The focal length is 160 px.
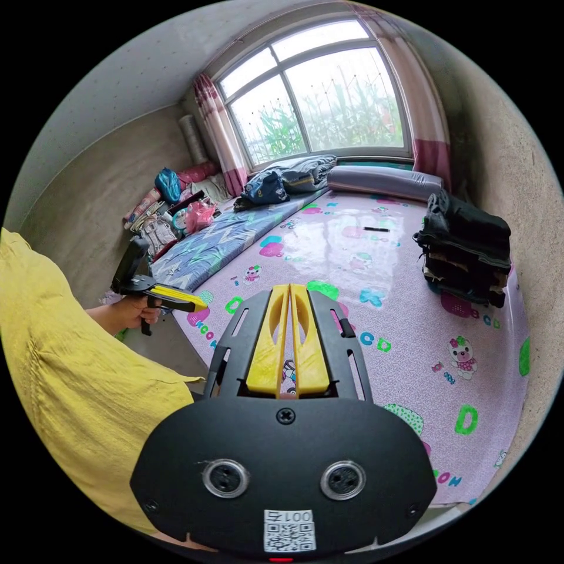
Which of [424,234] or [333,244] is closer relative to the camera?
[424,234]

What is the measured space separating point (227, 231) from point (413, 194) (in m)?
1.467

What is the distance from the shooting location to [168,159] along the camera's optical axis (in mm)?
1966

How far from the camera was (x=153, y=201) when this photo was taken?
1817mm

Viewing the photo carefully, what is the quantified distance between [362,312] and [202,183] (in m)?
2.974

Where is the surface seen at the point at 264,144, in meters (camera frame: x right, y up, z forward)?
(-0.264, 2.198, 1.938)

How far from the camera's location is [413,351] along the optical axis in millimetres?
355

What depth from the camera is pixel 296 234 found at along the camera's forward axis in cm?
94.9

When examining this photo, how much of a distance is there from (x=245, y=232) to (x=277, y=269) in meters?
0.480

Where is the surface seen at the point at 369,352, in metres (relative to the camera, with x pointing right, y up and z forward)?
(0.243, -0.178, 0.402)

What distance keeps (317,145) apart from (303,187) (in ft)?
3.048

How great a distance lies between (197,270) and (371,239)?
97.7cm

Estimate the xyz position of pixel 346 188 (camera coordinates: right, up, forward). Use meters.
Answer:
(0.559, 0.863, 1.203)

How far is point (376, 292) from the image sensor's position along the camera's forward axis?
0.528m

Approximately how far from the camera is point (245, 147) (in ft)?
6.872

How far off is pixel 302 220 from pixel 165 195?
7.445 ft

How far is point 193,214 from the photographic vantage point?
1.506 meters

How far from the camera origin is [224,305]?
70.8 cm

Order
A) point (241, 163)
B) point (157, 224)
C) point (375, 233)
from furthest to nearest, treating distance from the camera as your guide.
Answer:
point (241, 163) → point (157, 224) → point (375, 233)

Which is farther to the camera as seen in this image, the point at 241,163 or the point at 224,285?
the point at 241,163

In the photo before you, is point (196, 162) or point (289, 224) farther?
point (196, 162)

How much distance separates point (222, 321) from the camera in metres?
0.645

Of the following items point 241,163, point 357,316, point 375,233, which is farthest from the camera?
point 241,163
